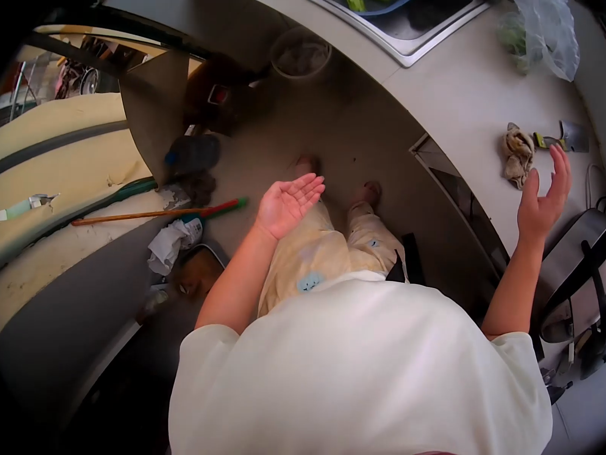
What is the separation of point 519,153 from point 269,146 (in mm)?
1111

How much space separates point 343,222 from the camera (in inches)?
48.71

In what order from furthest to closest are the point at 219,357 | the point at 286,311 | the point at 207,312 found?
1. the point at 207,312
2. the point at 286,311
3. the point at 219,357

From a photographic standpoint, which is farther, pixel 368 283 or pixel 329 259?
pixel 329 259

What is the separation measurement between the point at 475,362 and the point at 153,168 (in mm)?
1344

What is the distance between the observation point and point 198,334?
0.26 m

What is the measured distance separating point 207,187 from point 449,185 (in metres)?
1.35

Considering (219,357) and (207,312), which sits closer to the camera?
(219,357)

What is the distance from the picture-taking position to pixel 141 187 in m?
1.02

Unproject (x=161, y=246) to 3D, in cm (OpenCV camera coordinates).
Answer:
(-74.5, 9.1, 105.0)

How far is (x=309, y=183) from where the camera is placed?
433mm

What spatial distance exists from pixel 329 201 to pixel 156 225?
3.066 feet

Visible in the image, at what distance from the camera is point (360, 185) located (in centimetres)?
114.7

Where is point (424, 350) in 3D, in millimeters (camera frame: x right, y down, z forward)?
(113, 118, 177)

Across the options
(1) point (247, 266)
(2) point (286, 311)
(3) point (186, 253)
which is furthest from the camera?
(3) point (186, 253)

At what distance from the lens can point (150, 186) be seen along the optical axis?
3.503 ft

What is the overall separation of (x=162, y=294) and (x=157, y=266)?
2.432 feet

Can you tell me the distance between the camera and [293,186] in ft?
1.42

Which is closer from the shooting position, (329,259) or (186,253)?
(329,259)

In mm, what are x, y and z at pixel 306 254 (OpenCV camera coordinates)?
(8, 54, 461)

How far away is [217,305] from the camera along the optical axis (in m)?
0.33

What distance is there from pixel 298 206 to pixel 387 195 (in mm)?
831

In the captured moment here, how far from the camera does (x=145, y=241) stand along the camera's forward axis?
3.320 ft
